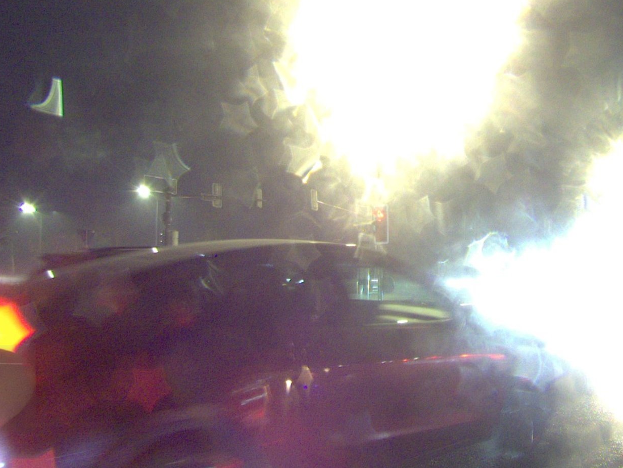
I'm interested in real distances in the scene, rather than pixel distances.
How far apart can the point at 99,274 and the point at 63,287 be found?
0.15m

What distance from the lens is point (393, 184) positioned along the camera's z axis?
1720 centimetres

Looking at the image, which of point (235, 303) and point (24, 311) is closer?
point (24, 311)

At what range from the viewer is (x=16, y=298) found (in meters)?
2.09

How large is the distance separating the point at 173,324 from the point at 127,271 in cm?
164

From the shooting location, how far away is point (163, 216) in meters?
26.6

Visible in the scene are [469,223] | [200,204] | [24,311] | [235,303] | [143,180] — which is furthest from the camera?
[200,204]

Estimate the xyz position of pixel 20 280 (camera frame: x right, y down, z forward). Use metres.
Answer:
(-1.23, 0.19, 2.16)

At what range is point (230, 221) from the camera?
205 ft

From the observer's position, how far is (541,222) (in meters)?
43.3

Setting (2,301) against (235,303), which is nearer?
(2,301)

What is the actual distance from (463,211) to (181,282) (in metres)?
48.9

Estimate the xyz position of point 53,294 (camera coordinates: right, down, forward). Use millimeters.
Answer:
(-1093, 248, 2166)

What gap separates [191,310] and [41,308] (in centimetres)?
177

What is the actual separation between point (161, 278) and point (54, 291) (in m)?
0.43

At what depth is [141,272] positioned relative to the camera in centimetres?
236

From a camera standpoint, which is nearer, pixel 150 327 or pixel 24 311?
pixel 24 311

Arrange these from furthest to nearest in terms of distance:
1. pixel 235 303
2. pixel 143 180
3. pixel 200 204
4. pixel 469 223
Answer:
pixel 200 204
pixel 469 223
pixel 143 180
pixel 235 303

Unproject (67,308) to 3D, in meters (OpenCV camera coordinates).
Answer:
(-1.04, 0.31, 2.16)

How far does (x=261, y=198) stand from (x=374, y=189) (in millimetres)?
15860

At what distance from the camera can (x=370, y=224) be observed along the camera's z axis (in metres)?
17.3

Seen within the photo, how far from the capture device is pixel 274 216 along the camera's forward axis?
56.0 meters

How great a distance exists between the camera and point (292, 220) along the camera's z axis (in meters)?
54.3
